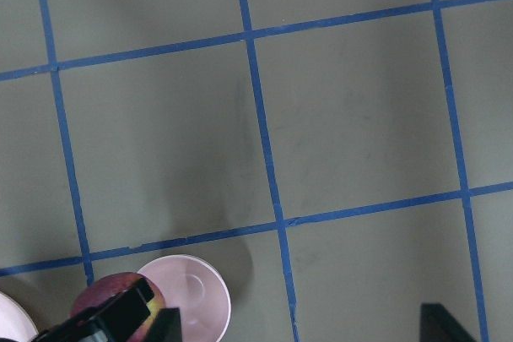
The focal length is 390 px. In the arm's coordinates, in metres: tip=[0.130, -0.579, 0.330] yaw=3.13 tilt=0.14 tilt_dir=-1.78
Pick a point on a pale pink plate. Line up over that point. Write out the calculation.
Pale pink plate: pixel (191, 285)
Spot straight below the gripper: (274, 228)
Error right in the picture ≈ -0.104 m
Error up in the picture ≈ -0.068 m
Picture right, in the arm's axes = (cos(yaw), sin(yaw)) = (cos(3.13), sin(3.13)) = (-1.000, 0.012)
Picture up, in the arm's axes = (-sin(yaw), cos(yaw)) = (-0.012, -1.000)
Move = error right × picture right + error up × picture up = -0.104 × (-1.000, 0.012) + (-0.068) × (-0.012, -1.000) = (0.105, 0.067) m
New position = tip + move = (0.130, -0.579) + (0.105, 0.067) = (0.235, -0.512) m
Distance to move = √(0.105² + 0.067²) = 0.125 m
Lined up before moving (within 0.02 m)? 0.125 ≥ 0.02, so no
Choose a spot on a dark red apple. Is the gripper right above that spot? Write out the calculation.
Dark red apple: pixel (114, 284)
Spot straight below the gripper: (274, 228)
Error right in the picture ≈ -0.152 m
Error up in the picture ≈ -0.034 m
Picture right, in the arm's axes = (cos(yaw), sin(yaw)) = (cos(3.13), sin(3.13)) = (-1.000, 0.012)
Picture up, in the arm's axes = (-sin(yaw), cos(yaw)) = (-0.012, -1.000)
Move = error right × picture right + error up × picture up = -0.152 × (-1.000, 0.012) + (-0.034) × (-0.012, -1.000) = (0.152, 0.032) m
New position = tip + move = (0.130, -0.579) + (0.152, 0.032) = (0.282, -0.547) m
Distance to move = √(0.152² + 0.032²) = 0.155 m
Lined up (within 0.02 m)? 0.155 ≥ 0.02, so no
